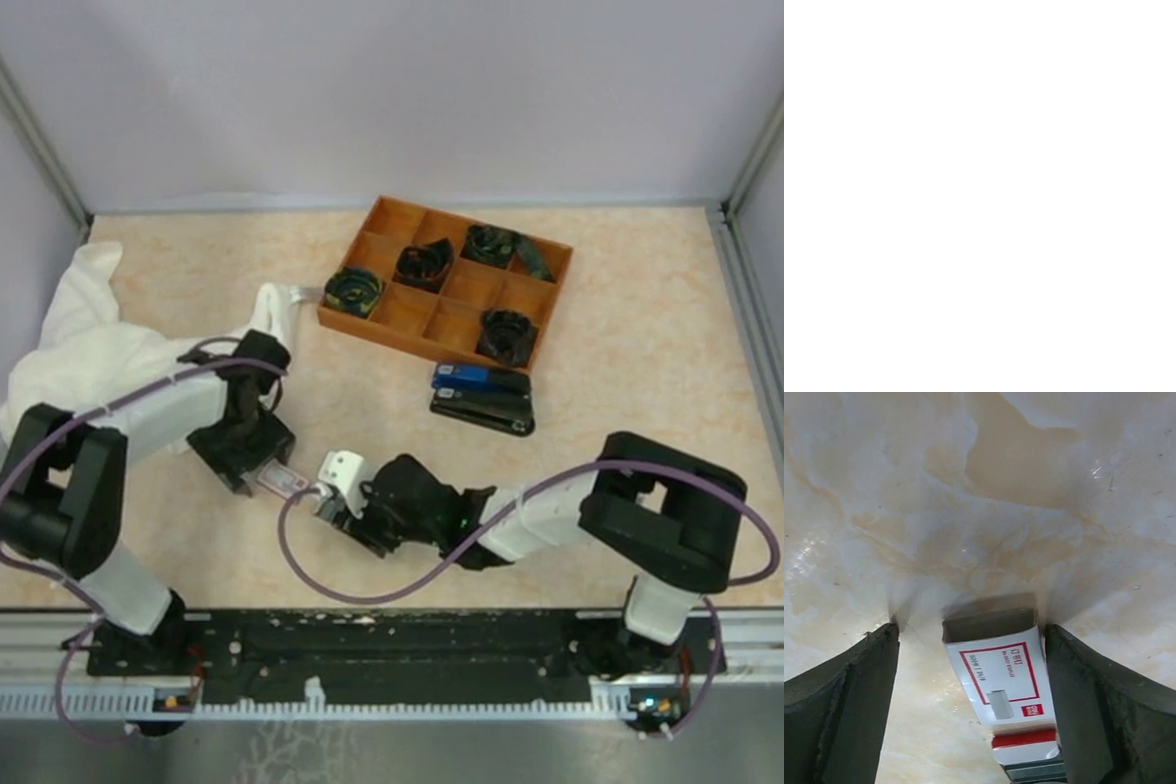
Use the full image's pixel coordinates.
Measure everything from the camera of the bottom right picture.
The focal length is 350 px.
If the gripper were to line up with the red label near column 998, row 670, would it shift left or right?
right
